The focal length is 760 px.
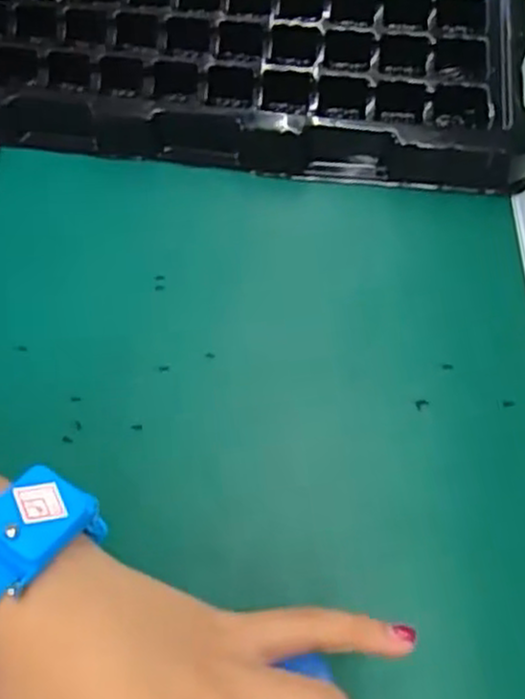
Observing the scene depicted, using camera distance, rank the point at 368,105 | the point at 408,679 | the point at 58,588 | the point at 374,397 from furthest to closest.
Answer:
1. the point at 368,105
2. the point at 374,397
3. the point at 408,679
4. the point at 58,588

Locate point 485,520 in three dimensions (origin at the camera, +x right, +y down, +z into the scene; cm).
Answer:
(9.7, 7.2, 35.1)

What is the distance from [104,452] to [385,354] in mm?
143

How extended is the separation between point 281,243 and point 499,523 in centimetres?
16.9

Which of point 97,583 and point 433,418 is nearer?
point 97,583

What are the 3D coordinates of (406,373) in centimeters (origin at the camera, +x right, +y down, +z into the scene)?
(7.0, 1.0, 37.6)

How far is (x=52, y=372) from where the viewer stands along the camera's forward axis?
0.381 m

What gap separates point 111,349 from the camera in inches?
15.10

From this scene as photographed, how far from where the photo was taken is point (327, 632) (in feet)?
0.935

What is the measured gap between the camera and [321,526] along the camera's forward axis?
0.358m

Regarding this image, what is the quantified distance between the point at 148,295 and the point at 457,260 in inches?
6.39

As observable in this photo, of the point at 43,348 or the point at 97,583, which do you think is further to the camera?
the point at 43,348

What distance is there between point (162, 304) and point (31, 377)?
7.4 centimetres

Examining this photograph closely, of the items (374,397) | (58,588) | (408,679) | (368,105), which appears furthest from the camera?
(368,105)

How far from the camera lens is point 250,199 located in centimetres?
41.9

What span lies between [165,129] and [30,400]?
0.539 ft

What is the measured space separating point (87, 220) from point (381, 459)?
20.3cm

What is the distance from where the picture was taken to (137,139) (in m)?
0.422

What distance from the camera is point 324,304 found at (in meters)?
0.391

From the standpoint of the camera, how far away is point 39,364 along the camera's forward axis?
0.384 meters

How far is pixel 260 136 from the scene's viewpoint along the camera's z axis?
408 mm

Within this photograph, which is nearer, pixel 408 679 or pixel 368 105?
pixel 408 679

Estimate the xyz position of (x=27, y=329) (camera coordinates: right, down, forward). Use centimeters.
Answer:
(-12.0, -1.1, 38.8)
